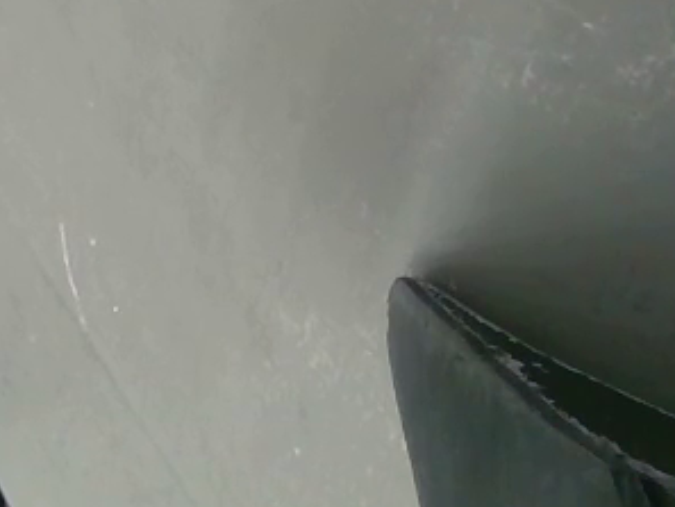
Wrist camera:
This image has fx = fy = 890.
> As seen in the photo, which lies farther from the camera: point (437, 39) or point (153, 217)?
point (153, 217)
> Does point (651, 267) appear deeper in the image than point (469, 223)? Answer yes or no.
no
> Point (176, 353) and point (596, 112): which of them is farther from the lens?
point (176, 353)
